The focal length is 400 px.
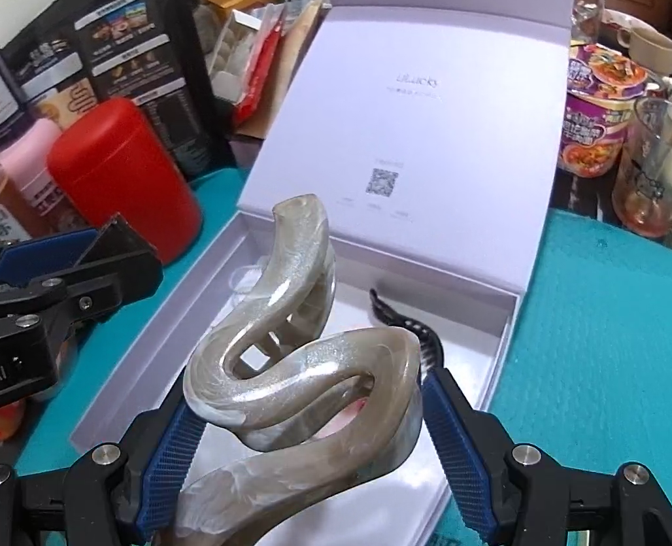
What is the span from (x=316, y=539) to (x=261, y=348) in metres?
0.175

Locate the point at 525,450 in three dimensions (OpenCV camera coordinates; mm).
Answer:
(41, 38, 74)

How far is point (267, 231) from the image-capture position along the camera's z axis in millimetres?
313

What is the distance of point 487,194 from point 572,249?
106mm

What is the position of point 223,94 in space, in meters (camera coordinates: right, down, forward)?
(-0.113, -0.181, 0.368)

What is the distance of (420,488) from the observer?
0.714 ft

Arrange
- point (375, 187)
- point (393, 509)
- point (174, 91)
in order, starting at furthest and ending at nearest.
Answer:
point (174, 91) → point (375, 187) → point (393, 509)

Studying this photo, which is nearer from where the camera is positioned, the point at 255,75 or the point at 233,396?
the point at 233,396

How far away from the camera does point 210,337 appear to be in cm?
10.1

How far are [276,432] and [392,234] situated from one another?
18.4 cm

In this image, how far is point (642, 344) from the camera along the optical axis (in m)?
0.229

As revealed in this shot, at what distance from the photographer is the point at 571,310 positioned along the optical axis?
26.0 centimetres

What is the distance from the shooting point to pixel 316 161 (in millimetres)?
291

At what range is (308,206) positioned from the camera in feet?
0.404

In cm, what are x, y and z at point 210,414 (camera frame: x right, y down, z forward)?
(-3.0, 3.5, 9.0)

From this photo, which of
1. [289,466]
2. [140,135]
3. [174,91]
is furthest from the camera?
[174,91]

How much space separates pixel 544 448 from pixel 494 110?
8.96 inches

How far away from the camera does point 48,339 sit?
0.268 feet

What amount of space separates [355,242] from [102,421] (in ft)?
0.721

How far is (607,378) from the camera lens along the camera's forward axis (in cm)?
22.7

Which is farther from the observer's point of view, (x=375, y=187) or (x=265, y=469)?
(x=375, y=187)

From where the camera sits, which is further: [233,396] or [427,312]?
[427,312]
